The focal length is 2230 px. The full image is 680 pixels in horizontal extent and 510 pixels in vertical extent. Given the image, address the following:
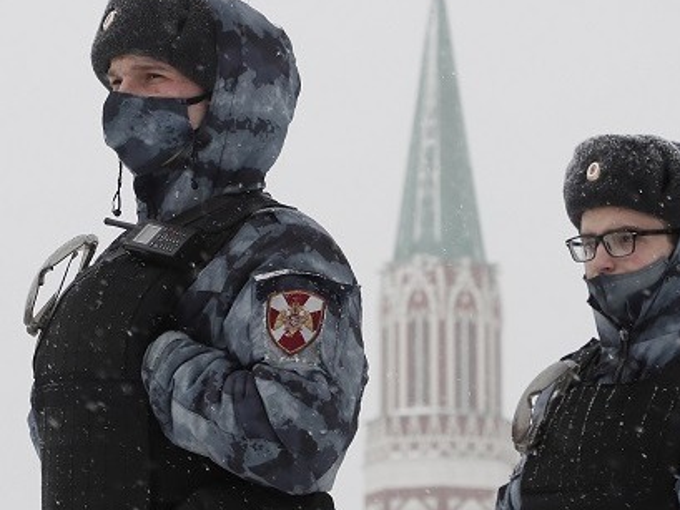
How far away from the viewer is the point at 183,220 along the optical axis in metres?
4.03

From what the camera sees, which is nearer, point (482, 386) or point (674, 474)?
point (674, 474)

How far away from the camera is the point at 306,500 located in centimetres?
380

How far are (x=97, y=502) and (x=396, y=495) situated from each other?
6385cm

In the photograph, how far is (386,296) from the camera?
6989 cm

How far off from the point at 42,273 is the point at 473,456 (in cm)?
6492

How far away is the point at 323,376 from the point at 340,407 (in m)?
0.06

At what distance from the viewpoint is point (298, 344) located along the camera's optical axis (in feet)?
12.3

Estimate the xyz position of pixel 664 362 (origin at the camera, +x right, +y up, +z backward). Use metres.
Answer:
(0.60, -0.20, -4.14)

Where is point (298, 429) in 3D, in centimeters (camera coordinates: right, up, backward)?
(-7, -29, -366)

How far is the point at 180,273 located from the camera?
12.9ft

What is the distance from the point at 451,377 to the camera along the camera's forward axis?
69133 millimetres

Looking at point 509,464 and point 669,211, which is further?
point 509,464

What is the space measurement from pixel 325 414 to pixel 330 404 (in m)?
0.02

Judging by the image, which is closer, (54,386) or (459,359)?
(54,386)

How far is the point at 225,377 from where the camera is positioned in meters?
3.73

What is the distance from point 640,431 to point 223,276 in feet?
2.65

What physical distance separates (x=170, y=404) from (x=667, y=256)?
1.00 meters

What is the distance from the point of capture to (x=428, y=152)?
236 feet

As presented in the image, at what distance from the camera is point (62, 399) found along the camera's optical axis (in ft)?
12.6

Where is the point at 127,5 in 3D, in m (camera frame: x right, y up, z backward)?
(-0.39, 0.46, -4.13)
